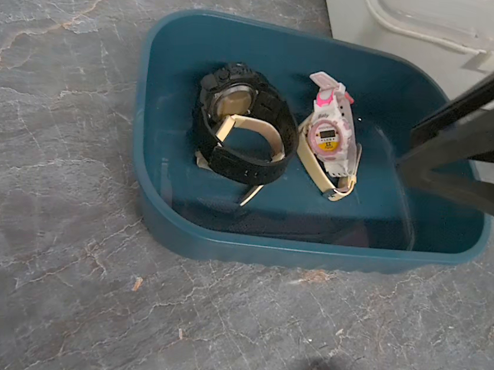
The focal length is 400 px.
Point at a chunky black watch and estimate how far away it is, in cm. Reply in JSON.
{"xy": [237, 91], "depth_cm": 28.6}
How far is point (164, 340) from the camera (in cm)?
24.0
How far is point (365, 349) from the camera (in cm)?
27.5
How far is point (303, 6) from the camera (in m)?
0.432
